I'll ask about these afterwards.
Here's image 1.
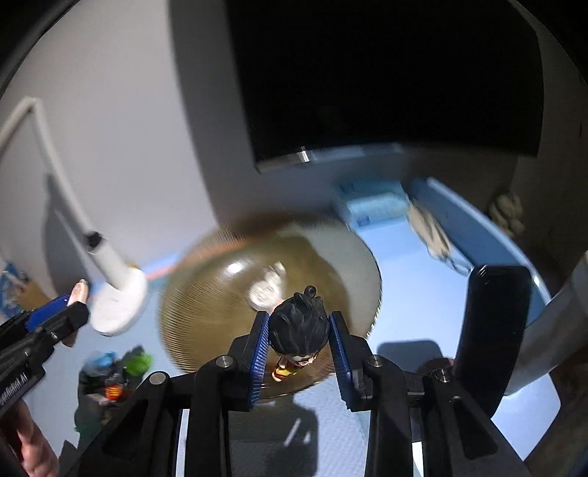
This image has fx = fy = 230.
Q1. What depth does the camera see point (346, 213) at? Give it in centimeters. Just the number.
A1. 39.7

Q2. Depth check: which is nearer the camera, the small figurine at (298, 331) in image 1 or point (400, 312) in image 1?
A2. small figurine at (298, 331) in image 1

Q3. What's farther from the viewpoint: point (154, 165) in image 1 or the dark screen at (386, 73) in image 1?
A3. point (154, 165) in image 1

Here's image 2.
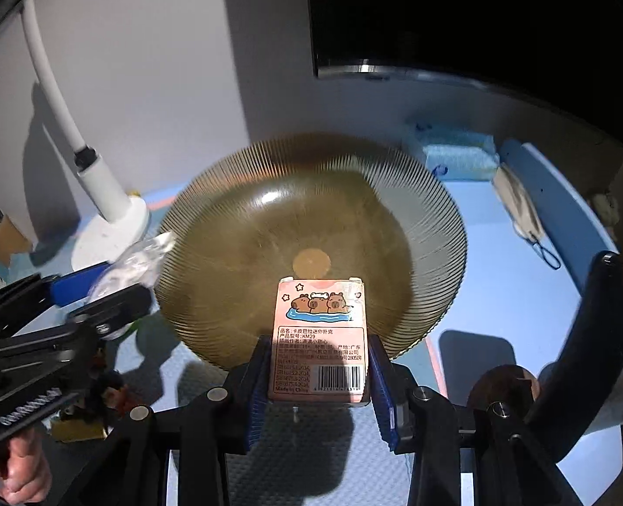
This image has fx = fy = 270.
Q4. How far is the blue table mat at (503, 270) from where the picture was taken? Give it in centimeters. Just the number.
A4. 26.1

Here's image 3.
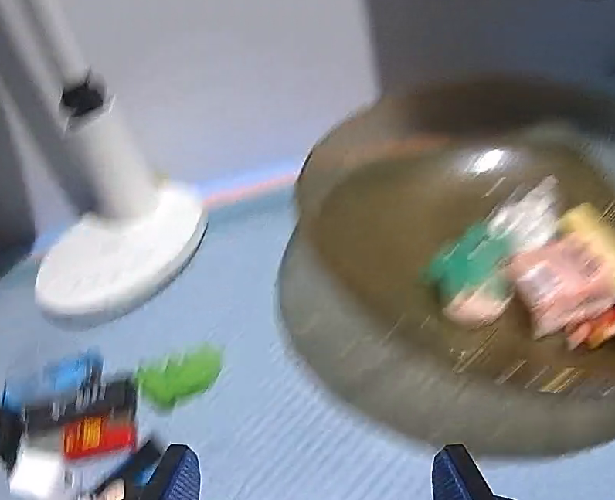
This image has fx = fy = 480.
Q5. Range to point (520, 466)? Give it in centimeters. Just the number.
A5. 18.1

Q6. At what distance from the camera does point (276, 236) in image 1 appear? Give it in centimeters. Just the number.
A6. 36.3

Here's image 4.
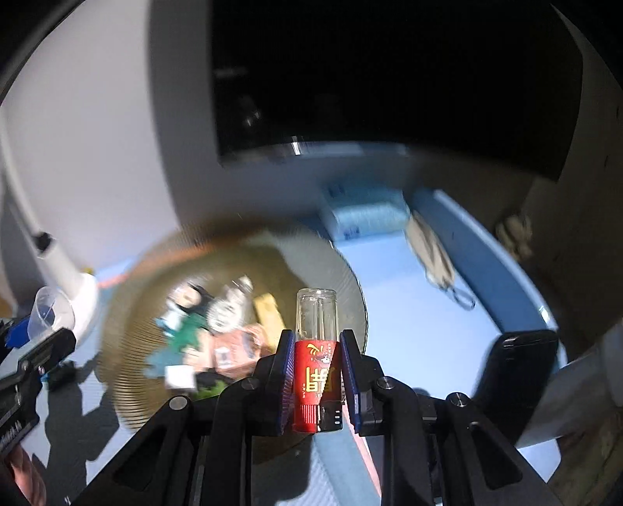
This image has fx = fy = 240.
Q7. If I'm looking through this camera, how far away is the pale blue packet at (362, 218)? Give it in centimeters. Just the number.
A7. 37.0

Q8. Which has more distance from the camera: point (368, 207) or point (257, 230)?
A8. point (368, 207)

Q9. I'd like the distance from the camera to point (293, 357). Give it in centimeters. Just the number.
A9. 10.9

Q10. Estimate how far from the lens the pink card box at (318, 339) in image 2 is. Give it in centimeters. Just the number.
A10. 11.0

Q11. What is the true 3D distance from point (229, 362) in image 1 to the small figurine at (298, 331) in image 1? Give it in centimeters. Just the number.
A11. 3.9

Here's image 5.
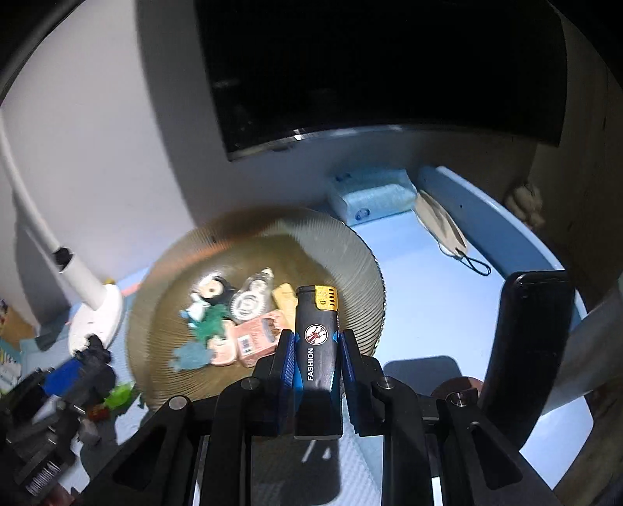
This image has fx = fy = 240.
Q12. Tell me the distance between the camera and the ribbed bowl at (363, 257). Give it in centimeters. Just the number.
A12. 24.3

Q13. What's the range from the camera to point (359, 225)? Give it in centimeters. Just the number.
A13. 39.4

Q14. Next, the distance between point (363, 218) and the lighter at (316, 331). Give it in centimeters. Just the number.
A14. 30.4

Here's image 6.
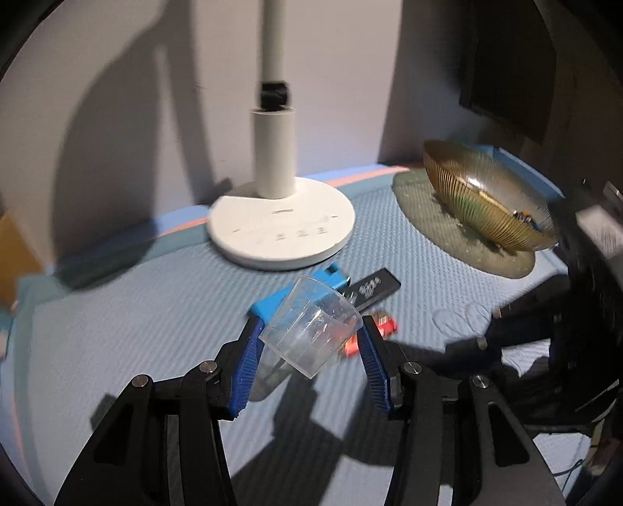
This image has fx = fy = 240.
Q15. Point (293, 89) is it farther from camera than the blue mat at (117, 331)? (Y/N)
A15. Y

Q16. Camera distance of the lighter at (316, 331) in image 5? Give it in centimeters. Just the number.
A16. 12.2

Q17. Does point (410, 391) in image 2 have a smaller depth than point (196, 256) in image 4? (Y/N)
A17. Y

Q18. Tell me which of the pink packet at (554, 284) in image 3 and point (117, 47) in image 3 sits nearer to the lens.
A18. pink packet at (554, 284) in image 3

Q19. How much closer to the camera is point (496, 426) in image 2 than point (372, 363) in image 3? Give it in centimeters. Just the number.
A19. 19.3

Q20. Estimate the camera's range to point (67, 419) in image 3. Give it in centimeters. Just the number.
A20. 24.6

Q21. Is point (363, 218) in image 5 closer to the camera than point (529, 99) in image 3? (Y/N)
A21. N

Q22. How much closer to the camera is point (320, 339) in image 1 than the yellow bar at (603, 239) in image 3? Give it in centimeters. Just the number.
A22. 15.2

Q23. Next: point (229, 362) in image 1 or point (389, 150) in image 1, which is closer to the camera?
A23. point (229, 362) in image 1

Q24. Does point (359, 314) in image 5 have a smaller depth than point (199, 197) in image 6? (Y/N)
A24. Y

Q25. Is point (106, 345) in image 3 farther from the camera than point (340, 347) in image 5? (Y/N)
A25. Y

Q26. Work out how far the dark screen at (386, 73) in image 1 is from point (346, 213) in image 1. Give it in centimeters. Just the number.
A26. 25.1

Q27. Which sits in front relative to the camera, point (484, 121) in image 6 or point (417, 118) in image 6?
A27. point (417, 118) in image 6

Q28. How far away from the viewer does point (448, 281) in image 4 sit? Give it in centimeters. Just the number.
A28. 34.3

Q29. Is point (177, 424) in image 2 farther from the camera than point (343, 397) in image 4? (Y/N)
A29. N

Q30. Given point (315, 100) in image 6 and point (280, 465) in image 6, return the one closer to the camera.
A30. point (280, 465) in image 6

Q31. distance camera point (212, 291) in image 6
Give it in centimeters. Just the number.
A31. 18.7

